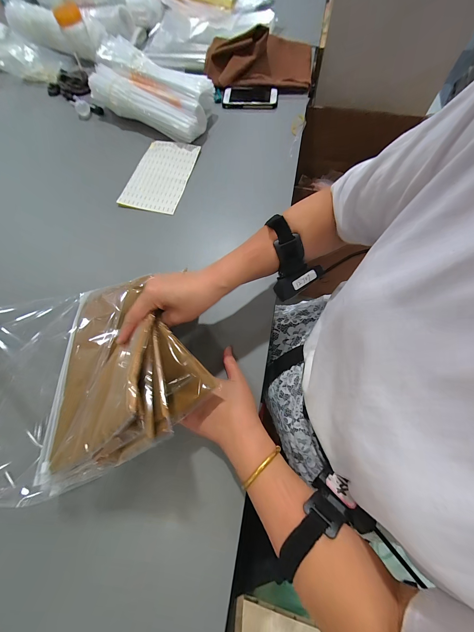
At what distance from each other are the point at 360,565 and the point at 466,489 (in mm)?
152

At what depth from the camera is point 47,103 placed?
0.624 metres

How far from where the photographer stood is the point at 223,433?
31.8 cm

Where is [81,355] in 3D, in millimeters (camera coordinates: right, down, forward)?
(-233, 59, 367)

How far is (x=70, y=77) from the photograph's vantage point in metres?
0.621

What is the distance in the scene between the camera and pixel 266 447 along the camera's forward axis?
0.304 m

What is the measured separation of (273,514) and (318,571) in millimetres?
56

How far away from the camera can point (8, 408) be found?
38.1 centimetres

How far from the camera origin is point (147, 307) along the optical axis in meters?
0.309

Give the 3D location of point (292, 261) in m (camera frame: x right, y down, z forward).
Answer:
(0.077, -0.077, 0.342)

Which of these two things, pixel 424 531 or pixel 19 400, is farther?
pixel 19 400

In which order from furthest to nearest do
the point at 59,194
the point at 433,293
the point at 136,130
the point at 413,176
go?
the point at 59,194, the point at 136,130, the point at 413,176, the point at 433,293

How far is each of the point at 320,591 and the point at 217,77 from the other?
36.61 inches

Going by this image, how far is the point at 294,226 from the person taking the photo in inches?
12.83

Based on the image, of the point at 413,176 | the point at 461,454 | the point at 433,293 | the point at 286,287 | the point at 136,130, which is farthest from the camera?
the point at 136,130

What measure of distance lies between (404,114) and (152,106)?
2.481ft

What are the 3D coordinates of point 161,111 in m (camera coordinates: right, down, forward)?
(-0.163, -0.445, 0.533)

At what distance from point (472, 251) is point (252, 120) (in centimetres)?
65.8

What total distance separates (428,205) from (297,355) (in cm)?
24.9

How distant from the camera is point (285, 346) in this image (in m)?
0.425

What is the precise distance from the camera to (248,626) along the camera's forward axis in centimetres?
55.6

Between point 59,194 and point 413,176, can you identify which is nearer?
point 413,176

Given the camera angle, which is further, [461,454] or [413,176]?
[413,176]
